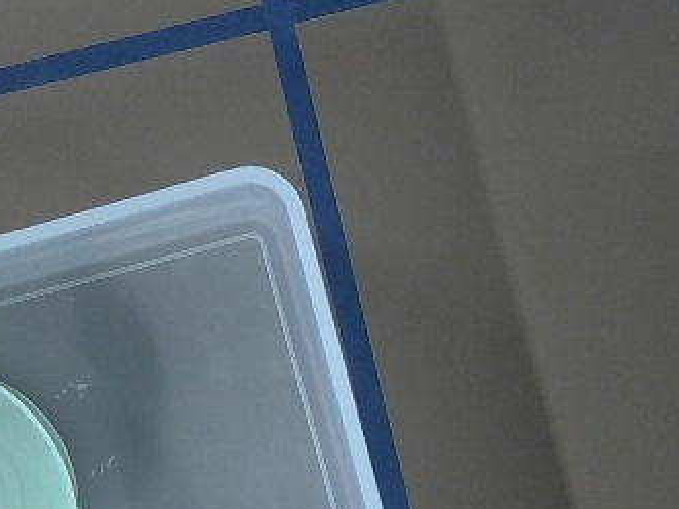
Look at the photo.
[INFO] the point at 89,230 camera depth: 10 in
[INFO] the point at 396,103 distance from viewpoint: 14 in
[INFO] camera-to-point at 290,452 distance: 14 in
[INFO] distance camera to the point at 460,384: 14 in
